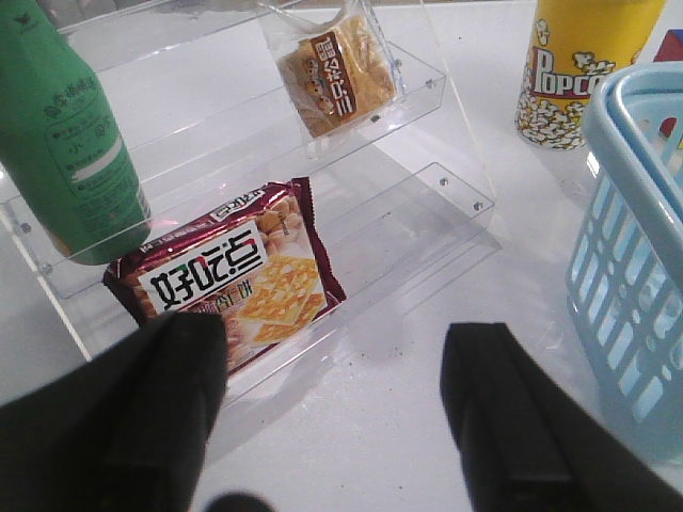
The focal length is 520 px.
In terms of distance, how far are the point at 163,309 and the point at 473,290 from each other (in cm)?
25.8

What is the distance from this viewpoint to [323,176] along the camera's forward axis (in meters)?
0.559

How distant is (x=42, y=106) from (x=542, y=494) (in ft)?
0.929

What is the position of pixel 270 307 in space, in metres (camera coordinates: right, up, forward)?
(-0.052, -0.055, 0.379)

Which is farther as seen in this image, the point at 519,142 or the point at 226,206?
the point at 519,142

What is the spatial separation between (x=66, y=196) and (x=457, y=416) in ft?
0.913

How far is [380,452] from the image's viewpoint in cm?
36.4

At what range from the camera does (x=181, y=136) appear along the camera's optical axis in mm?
613

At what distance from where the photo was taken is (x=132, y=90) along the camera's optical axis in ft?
2.218

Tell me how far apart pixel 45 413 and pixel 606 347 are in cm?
38.3

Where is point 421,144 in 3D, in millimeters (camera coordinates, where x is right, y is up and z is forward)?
(89, 99, 591)

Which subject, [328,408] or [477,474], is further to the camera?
[328,408]

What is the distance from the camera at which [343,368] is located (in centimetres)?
40.6

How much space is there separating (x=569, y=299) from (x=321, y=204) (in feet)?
0.801

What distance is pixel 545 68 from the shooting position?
0.519 metres

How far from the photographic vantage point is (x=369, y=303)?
1.467 ft

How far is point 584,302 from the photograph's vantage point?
406 mm

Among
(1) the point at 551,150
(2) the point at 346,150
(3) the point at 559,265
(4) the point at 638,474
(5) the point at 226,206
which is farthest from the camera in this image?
(1) the point at 551,150

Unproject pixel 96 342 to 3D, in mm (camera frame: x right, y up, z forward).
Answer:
(-199, -90, 428)

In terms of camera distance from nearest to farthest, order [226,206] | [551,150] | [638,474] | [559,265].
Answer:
[638,474] → [226,206] → [559,265] → [551,150]

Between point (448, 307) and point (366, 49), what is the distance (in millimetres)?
221

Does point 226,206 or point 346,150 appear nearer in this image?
point 226,206

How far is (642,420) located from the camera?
13.26 inches
